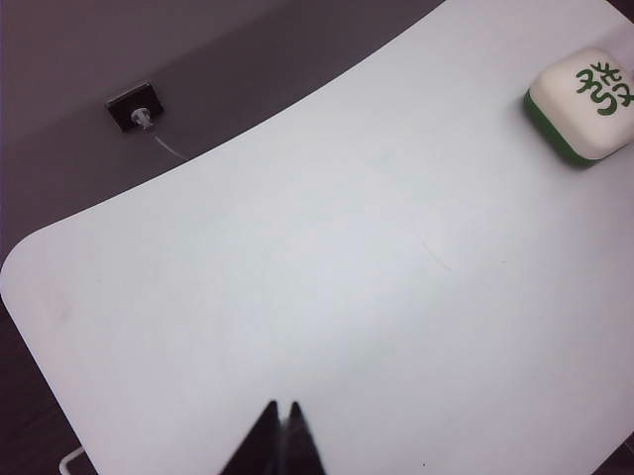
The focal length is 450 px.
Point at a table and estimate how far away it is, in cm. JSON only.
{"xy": [326, 278], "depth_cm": 42.0}
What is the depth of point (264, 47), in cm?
87.4
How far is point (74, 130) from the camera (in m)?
0.77
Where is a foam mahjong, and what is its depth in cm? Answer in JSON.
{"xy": [584, 105], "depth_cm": 42.7}
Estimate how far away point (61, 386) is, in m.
0.38
